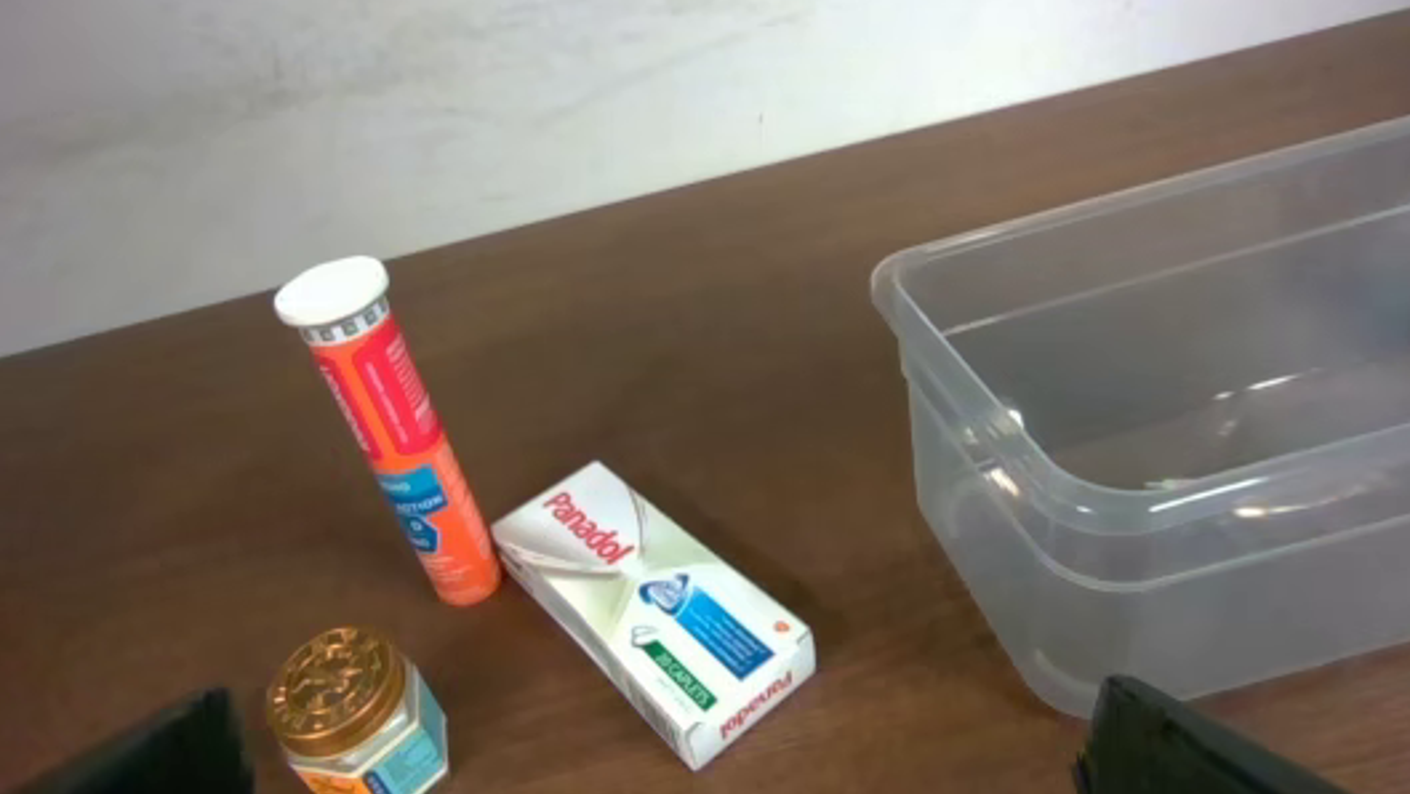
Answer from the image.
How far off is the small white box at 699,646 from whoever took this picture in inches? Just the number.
10.5
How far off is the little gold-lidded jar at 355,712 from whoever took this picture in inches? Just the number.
9.6
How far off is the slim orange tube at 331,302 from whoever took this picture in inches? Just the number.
10.0
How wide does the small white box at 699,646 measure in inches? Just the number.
2.0
